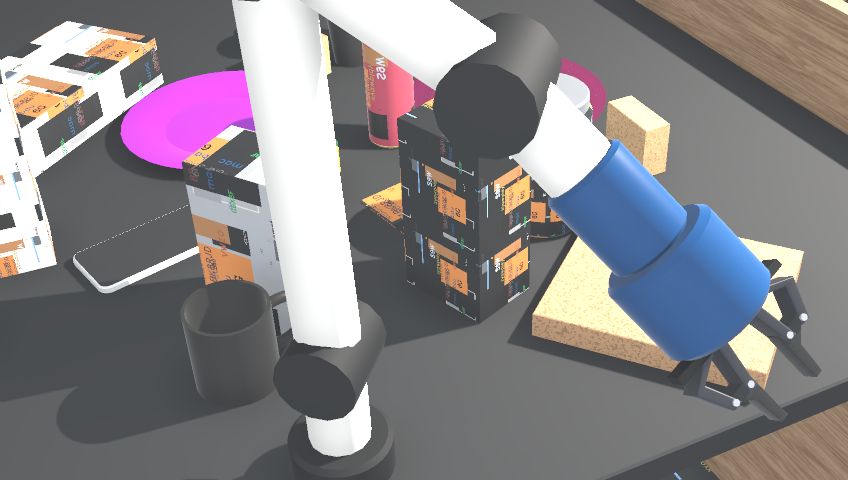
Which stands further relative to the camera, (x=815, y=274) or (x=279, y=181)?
(x=815, y=274)

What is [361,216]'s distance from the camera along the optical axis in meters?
1.121

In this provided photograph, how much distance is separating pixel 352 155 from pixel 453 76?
24.38 inches

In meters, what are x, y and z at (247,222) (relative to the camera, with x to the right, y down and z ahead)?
(-0.147, -0.015, 0.912)

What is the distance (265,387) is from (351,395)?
0.586ft

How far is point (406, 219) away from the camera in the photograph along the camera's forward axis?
3.231 ft

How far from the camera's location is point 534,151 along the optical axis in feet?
2.059

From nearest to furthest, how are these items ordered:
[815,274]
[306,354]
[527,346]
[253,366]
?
[306,354] → [253,366] → [527,346] → [815,274]

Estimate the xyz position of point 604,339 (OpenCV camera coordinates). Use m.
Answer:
(0.153, 0.084, 0.928)

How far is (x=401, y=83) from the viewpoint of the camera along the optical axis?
1.180 meters

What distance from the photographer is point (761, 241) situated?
3.477 feet

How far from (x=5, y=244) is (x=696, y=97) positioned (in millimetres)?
783

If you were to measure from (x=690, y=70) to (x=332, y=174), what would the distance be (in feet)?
2.592

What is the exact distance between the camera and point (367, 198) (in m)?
1.146

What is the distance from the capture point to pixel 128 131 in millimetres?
1254

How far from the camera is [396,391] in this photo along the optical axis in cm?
91.2

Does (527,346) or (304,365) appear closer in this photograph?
(304,365)
